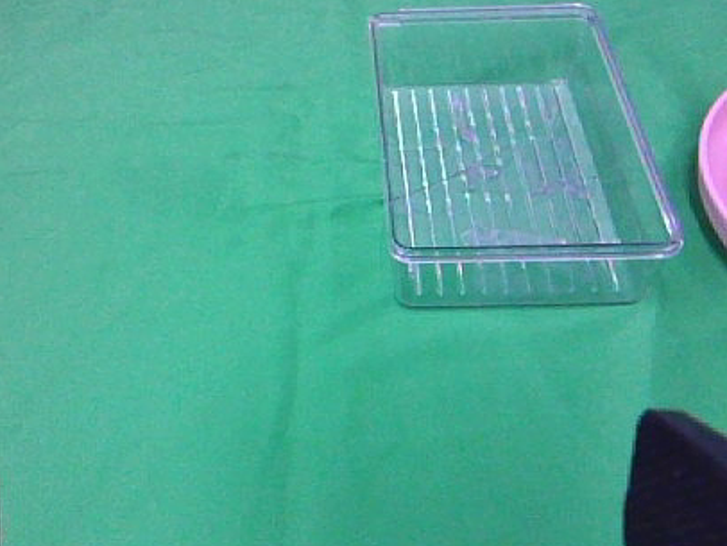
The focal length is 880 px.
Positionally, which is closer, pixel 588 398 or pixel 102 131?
pixel 588 398

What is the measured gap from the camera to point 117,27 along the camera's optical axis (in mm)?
586

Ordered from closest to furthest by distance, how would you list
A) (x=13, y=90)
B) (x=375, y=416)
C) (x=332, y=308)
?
(x=375, y=416) < (x=332, y=308) < (x=13, y=90)

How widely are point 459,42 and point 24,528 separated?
0.360 metres

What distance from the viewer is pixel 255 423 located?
402mm

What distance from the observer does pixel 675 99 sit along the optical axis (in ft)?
1.806

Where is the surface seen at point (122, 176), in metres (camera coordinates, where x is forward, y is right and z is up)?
(0.498, -0.138, 0.055)

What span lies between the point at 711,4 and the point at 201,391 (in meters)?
0.440

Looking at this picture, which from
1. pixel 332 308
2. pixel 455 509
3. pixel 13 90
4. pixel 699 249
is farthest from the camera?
pixel 13 90

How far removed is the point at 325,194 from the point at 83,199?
0.135 m

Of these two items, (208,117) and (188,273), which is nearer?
(188,273)

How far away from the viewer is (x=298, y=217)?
1.578 ft

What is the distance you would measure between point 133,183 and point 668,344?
29.5 centimetres

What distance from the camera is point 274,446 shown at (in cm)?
39.5

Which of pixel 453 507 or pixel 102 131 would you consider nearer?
pixel 453 507

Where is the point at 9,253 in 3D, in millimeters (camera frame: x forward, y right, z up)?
(460, -188, 10)

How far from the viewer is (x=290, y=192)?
494 mm

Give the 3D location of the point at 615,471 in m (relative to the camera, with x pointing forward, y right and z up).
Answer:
(0.394, 0.108, -0.085)

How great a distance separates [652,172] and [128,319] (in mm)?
268

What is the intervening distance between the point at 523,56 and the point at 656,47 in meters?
0.098

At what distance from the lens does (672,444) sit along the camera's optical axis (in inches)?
4.38

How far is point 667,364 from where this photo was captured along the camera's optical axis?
1.410 feet

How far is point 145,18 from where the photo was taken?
594 mm
